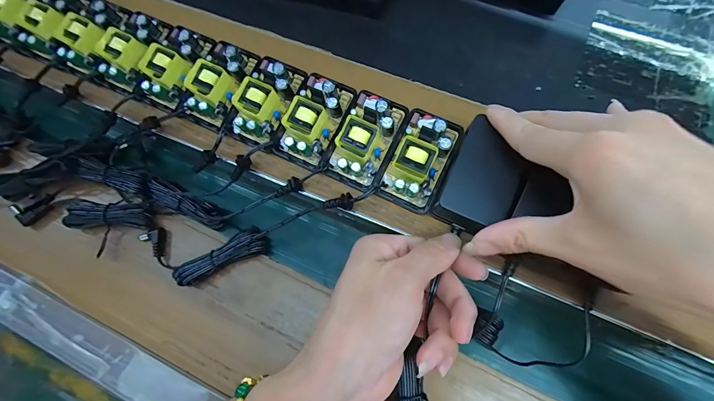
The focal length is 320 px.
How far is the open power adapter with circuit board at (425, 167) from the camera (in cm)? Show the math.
Endpoints: (439, 116), (398, 205)
Real size ~ 7.0 cm
Size in the image = sqrt((439 - 398)**2 + (205 - 116)**2) = 98 px
Distance = focal length * real size / size in the image = 320 * 7.0 / 98 = 22.9 cm
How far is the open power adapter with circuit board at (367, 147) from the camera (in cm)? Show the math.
Endpoints: (383, 97), (342, 182)
Real size ~ 6.9 cm
Size in the image = sqrt((383 - 342)**2 + (182 - 97)**2) = 94 px
Distance = focal length * real size / size in the image = 320 * 6.9 / 94 = 23.5 cm
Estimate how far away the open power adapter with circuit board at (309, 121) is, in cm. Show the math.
Endpoints: (332, 79), (291, 161)
Real size ~ 6.8 cm
Size in the image = sqrt((332 - 291)**2 + (161 - 79)**2) = 92 px
Distance = focal length * real size / size in the image = 320 * 6.8 / 92 = 23.7 cm
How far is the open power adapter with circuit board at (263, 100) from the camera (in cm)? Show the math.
Endpoints: (284, 63), (240, 139)
Real size ~ 6.7 cm
Size in the image = sqrt((284 - 240)**2 + (139 - 63)**2) = 88 px
Distance = focal length * real size / size in the image = 320 * 6.7 / 88 = 24.4 cm
